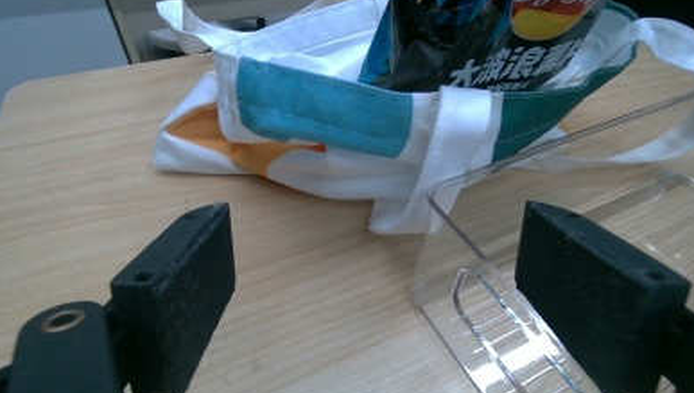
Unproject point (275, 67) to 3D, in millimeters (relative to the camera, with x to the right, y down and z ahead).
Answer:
(-35, -63, 191)

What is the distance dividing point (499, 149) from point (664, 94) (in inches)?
13.33

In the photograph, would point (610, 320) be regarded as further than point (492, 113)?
No

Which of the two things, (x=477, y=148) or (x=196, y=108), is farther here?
(x=196, y=108)

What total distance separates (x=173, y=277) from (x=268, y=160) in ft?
0.633

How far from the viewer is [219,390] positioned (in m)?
0.187

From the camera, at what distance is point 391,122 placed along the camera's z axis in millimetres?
188

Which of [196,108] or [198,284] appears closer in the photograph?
[198,284]

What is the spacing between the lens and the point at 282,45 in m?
0.347

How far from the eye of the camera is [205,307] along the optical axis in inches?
3.15

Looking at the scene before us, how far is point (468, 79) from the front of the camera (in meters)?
0.222

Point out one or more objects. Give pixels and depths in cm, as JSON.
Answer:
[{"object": "bag", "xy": [314, 122], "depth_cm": 19.4}]

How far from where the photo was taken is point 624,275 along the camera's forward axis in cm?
6.9

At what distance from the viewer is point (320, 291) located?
0.229 meters

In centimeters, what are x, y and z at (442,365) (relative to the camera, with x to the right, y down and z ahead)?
(4.8, 8.6, 19.9)

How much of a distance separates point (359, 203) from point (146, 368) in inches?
8.79

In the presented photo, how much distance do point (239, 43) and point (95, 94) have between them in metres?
0.193

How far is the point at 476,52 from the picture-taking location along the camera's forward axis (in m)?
0.208
